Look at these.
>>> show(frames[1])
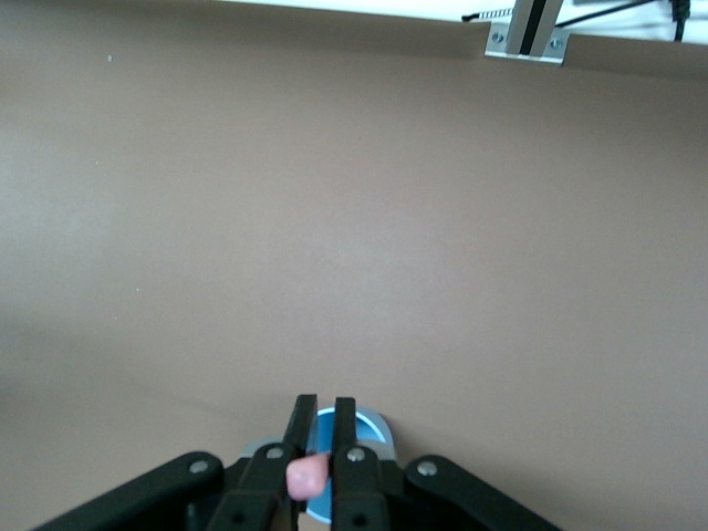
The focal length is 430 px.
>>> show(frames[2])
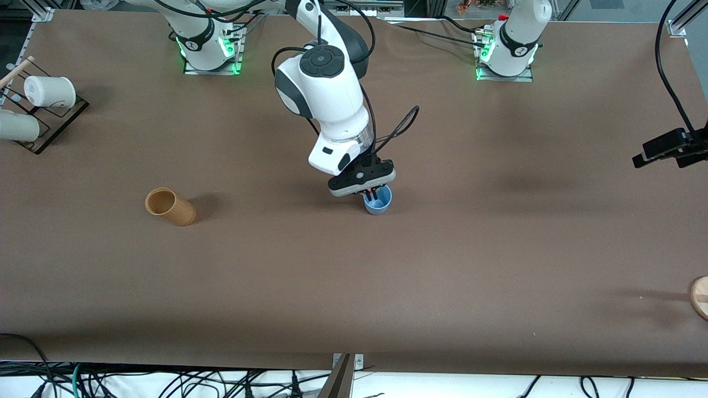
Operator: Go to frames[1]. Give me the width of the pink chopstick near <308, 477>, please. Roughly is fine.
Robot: approximately 11 millimetres
